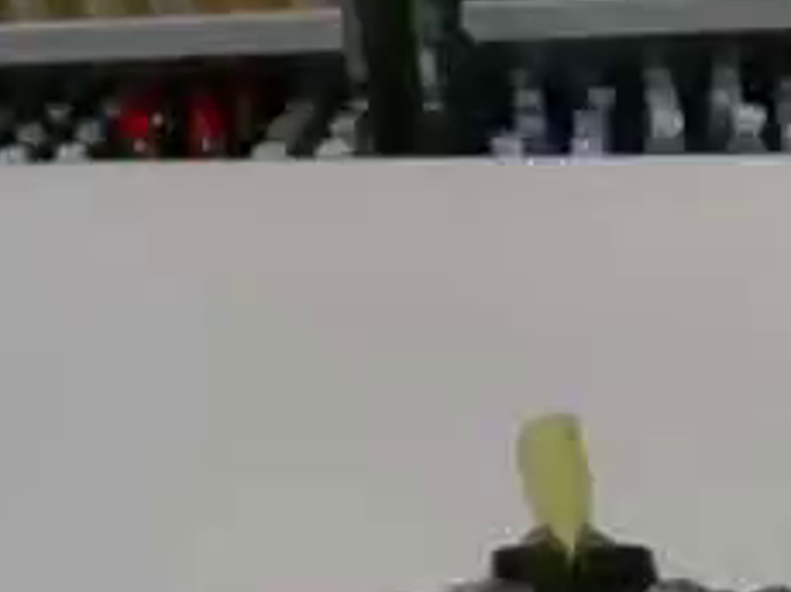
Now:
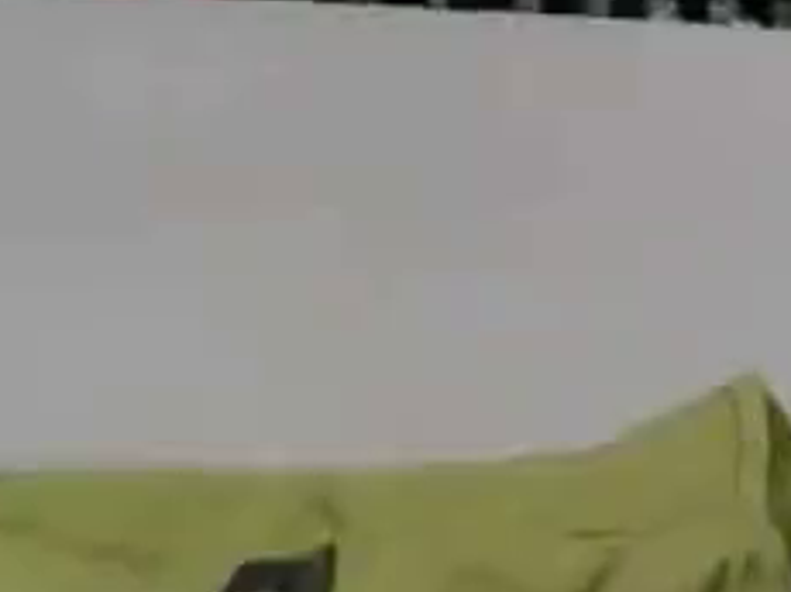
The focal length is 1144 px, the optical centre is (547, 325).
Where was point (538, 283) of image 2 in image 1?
[493, 489]
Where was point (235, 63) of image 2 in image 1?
[201, 239]
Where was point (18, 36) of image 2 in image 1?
out of view
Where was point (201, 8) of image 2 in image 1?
[171, 176]
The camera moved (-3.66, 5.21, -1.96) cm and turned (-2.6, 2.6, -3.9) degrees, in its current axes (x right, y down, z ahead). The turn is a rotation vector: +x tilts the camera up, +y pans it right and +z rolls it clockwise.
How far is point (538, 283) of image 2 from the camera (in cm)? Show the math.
Match in image 1: (493, 489)
Lens distortion: small
Without the rotation = (493, 489) rotated by (2.6, -2.6, 3.9) degrees = (432, 431)
Parallax in y = 431 − 283 = 148 px
Pixels from centre = 431 − 325 = 106 px
Depth = (focal length × move down − pixels from centre × move ahead) / parallax = (1144 × 5.21 − 106 × (-1.96)) / 148 = (5960.24 − (-207.76)) / 148 = 6168 / 148 = 41.7 cm
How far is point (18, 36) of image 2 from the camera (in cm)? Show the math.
Match in image 1: out of view, so can't triangulate
Estimated depth ≈ 60.0 cm
